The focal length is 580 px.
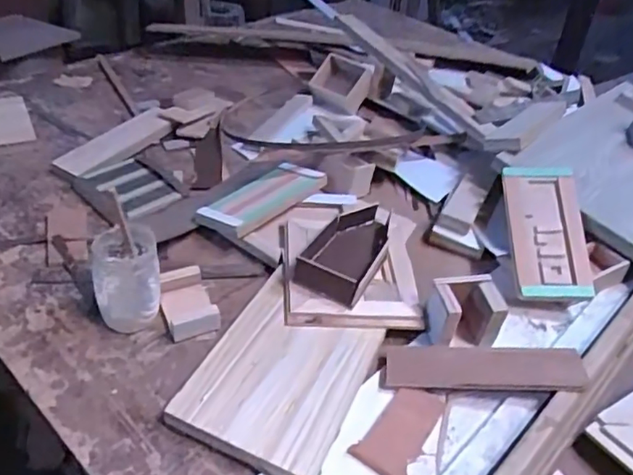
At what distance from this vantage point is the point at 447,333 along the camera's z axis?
60.3cm

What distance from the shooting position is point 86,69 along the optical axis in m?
1.02

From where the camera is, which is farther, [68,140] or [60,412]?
[68,140]

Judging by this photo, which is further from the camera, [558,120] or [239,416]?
[558,120]

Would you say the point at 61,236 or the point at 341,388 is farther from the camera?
the point at 61,236

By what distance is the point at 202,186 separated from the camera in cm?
80.5

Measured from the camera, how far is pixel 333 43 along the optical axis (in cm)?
111.9

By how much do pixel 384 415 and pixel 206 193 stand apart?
395 millimetres

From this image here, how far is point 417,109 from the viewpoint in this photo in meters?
0.93

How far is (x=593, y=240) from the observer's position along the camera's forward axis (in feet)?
2.36

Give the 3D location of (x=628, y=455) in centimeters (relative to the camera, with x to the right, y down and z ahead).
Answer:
(26.7, 18.6, 50.7)

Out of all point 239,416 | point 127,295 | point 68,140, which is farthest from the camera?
point 68,140

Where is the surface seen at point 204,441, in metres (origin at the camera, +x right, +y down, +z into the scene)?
(-0.099, 0.179, 0.513)

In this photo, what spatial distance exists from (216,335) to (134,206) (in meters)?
0.23

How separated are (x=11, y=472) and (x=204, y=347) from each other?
77.2 centimetres

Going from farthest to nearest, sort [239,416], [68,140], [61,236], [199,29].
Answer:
[199,29], [68,140], [61,236], [239,416]

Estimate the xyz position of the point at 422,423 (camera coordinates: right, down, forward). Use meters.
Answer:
(0.098, 0.172, 0.543)

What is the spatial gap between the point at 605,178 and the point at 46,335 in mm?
702

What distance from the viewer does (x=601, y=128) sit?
2.821 ft

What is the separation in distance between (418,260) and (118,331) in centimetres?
38.4

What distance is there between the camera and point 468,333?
62.7 centimetres

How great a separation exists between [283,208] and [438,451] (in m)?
0.35

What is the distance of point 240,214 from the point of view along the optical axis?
2.315 feet
